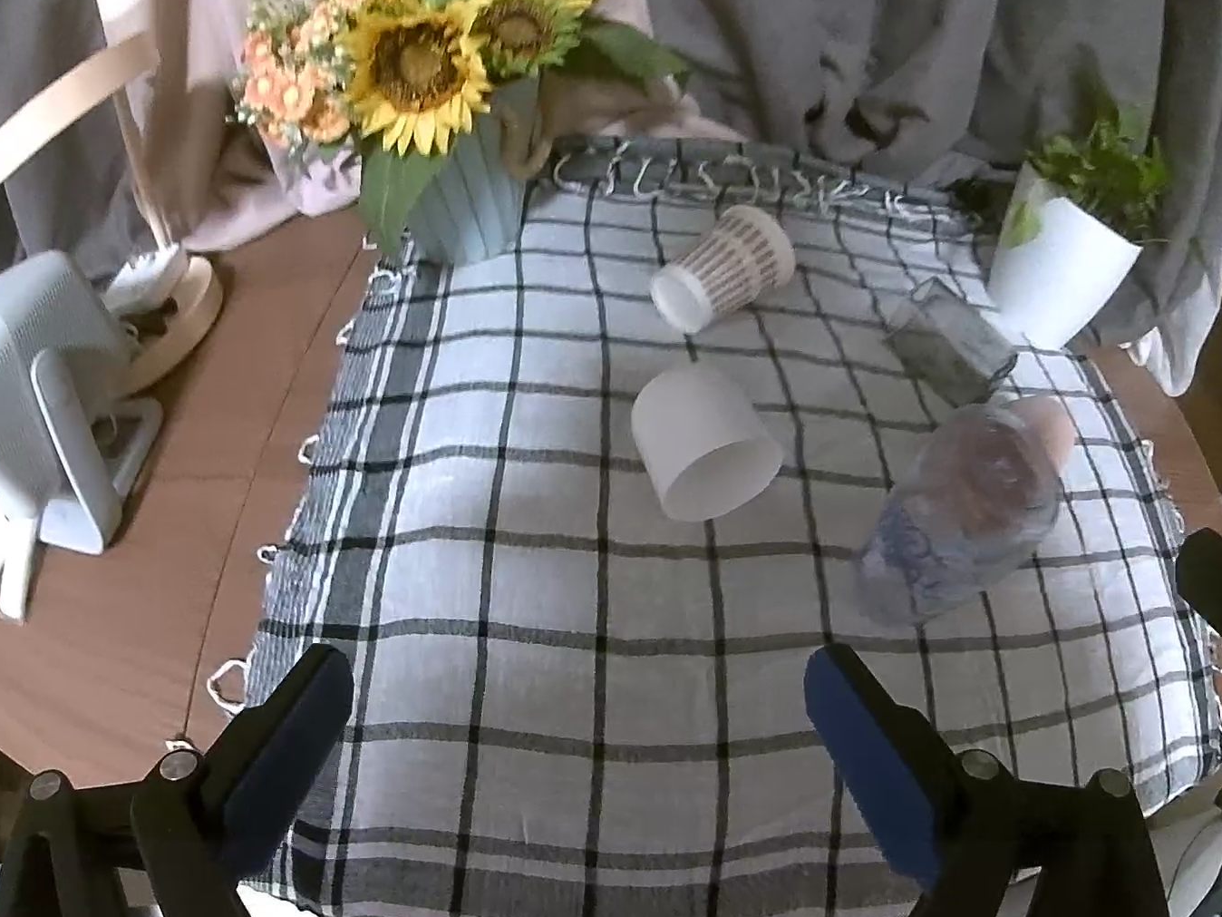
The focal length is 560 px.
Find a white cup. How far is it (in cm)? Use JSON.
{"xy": [708, 450], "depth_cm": 25.8}
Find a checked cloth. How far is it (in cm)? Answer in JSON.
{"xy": [582, 756], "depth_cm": 24.2}
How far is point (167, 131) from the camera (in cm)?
37.7
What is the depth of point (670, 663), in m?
0.27
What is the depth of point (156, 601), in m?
0.29
